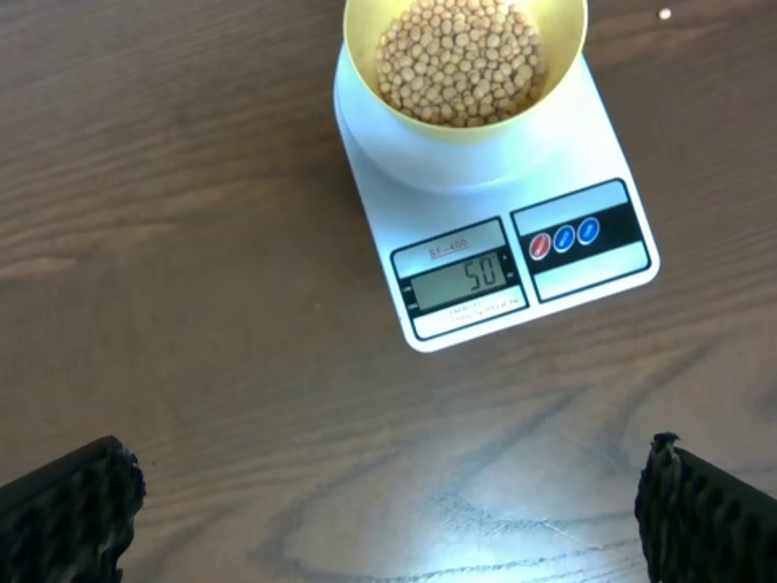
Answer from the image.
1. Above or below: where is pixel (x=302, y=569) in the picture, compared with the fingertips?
below
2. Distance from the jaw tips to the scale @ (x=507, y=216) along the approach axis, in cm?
approx. 22.1 cm
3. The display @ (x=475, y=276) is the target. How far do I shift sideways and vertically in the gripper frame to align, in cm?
right by 4.7 cm / down by 5.3 cm
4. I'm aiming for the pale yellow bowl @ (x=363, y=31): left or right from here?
left
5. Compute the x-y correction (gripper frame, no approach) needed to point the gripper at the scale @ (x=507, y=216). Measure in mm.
right by 66 mm / down by 22 mm
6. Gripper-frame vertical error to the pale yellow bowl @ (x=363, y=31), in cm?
up by 7.4 cm
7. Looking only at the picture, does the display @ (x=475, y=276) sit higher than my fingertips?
yes
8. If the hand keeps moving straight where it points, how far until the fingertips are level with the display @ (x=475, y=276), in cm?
approx. 20.7 cm
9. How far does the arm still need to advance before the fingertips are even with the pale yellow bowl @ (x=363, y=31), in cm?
approx. 23.9 cm
